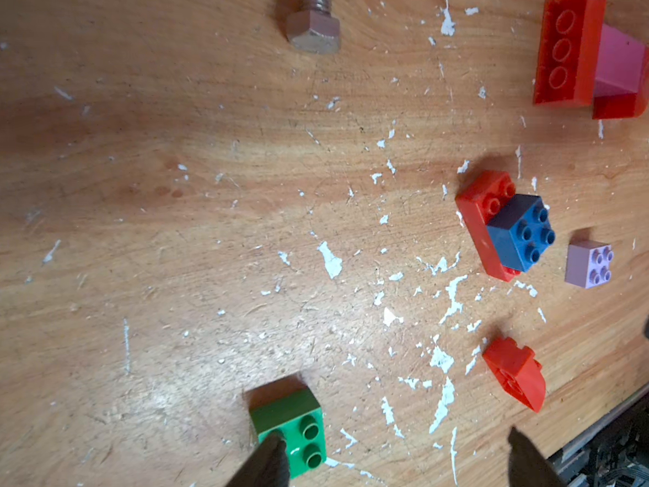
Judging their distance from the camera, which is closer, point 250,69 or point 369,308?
point 250,69

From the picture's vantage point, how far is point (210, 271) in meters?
0.177

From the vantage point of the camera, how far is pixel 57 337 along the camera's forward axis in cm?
16.1

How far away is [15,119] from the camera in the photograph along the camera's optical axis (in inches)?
5.67

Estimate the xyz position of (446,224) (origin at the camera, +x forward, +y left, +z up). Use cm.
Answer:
(22.5, -7.8, 1.1)

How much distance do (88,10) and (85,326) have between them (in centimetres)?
10.8

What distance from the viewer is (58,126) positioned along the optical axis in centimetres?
14.8

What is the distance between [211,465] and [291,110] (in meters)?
0.165

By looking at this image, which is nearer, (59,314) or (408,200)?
(59,314)

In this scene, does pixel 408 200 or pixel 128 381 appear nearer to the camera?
pixel 128 381

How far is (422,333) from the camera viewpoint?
23.4cm

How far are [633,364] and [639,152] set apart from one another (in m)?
0.236

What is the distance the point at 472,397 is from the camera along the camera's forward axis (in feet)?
0.873

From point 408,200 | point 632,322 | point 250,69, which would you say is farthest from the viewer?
point 632,322

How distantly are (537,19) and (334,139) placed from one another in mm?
170

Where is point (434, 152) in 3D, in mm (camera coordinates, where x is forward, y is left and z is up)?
(212, -67, 51)

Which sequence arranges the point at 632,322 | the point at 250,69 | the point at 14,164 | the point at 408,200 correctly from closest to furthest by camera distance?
the point at 14,164
the point at 250,69
the point at 408,200
the point at 632,322

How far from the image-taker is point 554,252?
27.7cm

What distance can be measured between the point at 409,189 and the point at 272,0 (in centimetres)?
10.8

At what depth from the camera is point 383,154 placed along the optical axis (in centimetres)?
19.9

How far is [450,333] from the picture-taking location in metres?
0.244

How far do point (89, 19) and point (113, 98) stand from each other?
25 mm

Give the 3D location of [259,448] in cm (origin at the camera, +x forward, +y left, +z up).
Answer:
(9.1, 1.4, -4.5)
